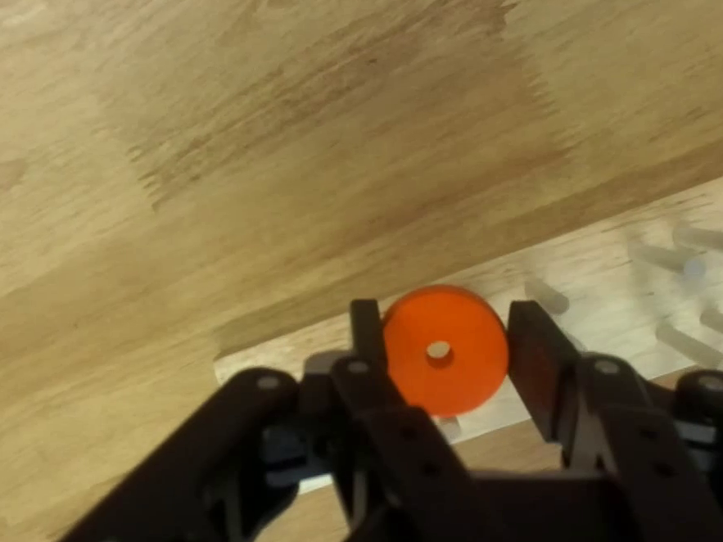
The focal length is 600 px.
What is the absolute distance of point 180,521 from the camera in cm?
8.3

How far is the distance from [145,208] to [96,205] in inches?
0.69

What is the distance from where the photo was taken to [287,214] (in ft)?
0.669

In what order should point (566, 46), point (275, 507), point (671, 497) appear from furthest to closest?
point (566, 46)
point (275, 507)
point (671, 497)

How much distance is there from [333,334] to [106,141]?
102 mm

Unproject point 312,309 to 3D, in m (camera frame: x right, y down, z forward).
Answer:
(-0.017, 0.014, 0.208)

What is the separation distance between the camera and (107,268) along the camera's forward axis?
20.8cm

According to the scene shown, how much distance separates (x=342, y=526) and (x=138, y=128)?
158mm

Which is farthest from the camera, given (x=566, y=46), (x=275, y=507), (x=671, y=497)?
(x=566, y=46)

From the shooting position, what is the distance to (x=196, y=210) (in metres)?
0.204

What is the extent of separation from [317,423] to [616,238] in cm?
13.1

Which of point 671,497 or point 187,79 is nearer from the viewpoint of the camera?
point 671,497

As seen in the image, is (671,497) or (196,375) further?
(196,375)

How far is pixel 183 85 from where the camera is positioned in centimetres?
19.9

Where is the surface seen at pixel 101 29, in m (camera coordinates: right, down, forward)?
(-0.087, -0.081, 0.196)

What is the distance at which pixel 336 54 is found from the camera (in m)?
0.196

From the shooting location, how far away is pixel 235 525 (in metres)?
0.100

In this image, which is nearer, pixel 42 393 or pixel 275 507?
pixel 275 507

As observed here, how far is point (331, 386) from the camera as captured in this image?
0.401 feet

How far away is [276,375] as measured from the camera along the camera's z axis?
119 mm

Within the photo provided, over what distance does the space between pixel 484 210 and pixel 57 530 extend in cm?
19.6

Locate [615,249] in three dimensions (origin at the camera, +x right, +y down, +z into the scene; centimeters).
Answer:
(8.3, -0.7, 20.1)

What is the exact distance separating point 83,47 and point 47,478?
0.510 feet
